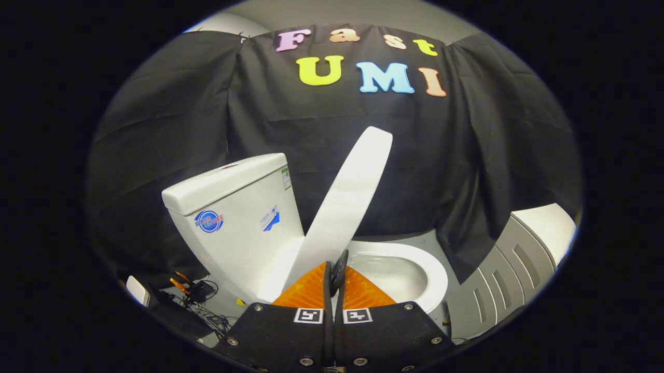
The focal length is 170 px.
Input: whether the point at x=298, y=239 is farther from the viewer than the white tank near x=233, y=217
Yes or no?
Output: Yes.
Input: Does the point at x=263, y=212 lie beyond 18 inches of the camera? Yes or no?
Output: No.
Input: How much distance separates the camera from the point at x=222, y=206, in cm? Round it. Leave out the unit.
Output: 23
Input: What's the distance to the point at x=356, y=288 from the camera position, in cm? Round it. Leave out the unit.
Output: 10
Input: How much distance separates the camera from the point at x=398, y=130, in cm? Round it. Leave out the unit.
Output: 91
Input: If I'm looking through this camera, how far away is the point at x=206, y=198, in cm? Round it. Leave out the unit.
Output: 20
